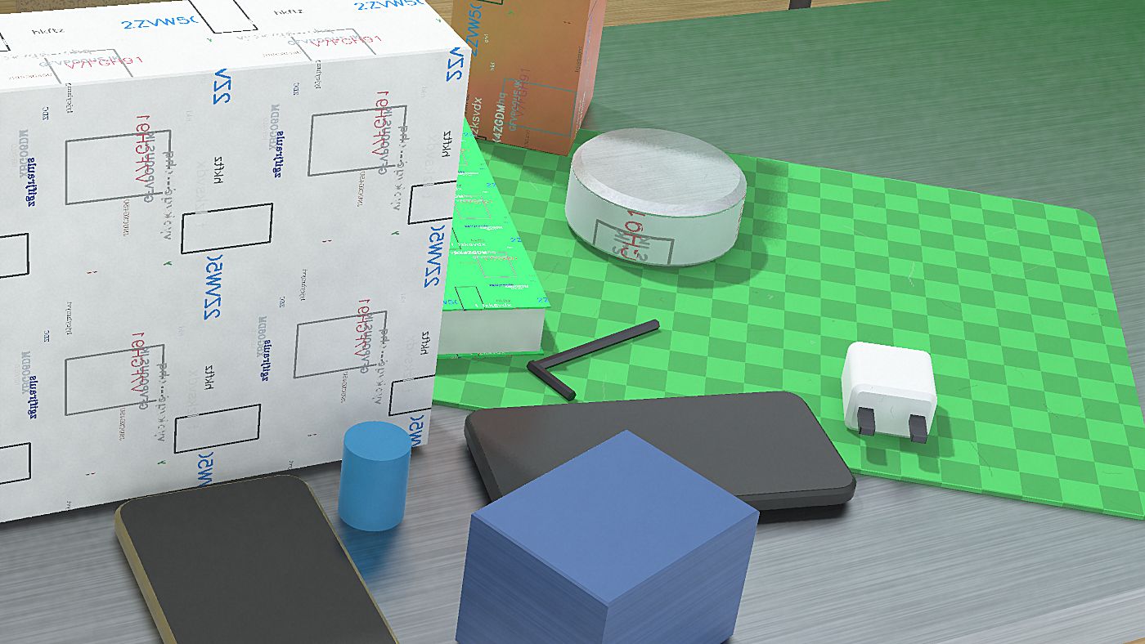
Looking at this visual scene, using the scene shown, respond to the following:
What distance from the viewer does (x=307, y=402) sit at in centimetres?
80.6

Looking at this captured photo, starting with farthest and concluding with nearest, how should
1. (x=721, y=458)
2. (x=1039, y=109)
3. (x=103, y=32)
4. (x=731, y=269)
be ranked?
(x=1039, y=109)
(x=731, y=269)
(x=721, y=458)
(x=103, y=32)

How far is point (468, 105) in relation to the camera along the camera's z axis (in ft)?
3.52

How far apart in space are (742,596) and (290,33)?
26.8 cm

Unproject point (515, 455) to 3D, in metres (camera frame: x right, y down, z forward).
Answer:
(-0.023, 0.053, 0.834)

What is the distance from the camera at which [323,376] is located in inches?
31.61

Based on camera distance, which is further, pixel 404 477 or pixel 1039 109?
pixel 1039 109

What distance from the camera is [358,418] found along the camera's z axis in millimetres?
822

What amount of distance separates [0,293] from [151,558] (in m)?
0.11

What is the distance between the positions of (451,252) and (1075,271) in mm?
324

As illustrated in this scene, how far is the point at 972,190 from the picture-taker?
1108mm

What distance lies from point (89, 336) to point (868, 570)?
0.31 m

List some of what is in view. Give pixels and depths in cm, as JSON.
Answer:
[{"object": "cylinder", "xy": [374, 476], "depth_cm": 78.4}, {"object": "plug", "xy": [888, 391], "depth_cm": 88.3}]

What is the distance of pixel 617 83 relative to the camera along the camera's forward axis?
45.82 inches

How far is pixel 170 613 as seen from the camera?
73.1 centimetres

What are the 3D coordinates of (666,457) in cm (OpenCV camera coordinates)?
(3.4, 4.9, 76.2)

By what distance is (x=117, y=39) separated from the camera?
28.42 inches

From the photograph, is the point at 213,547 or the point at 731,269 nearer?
the point at 213,547
